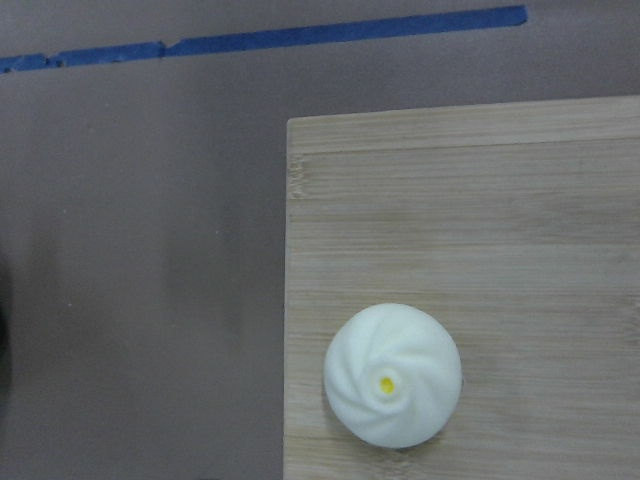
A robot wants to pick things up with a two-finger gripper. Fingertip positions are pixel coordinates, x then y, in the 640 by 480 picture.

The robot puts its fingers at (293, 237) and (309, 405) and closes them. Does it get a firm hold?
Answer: No

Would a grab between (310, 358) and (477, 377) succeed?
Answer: Yes

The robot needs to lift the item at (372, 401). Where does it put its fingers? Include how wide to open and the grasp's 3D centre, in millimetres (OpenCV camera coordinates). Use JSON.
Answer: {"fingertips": [[305, 349], [483, 386]], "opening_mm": 80, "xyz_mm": [31, 58, 208]}

